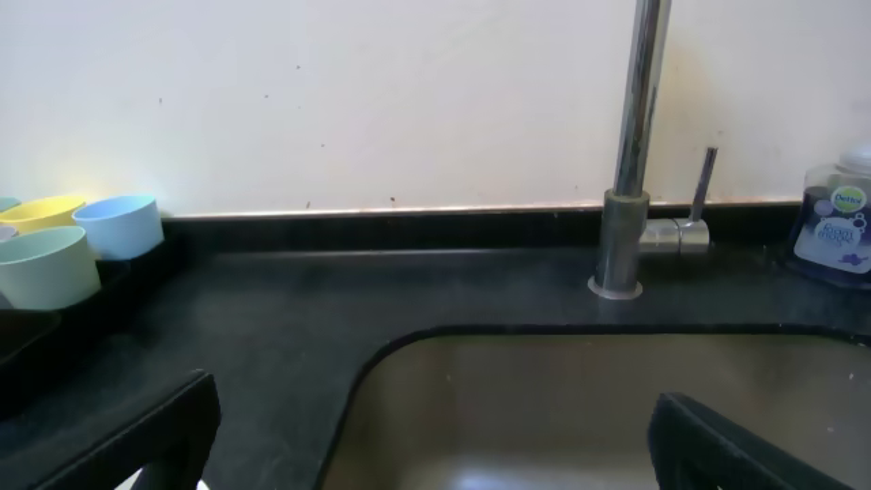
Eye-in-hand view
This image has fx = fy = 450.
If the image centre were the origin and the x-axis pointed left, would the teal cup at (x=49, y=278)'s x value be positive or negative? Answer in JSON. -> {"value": "positive"}
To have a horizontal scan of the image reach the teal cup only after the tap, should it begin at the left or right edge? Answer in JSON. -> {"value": "right"}
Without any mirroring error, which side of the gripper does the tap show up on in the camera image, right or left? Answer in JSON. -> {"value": "right"}
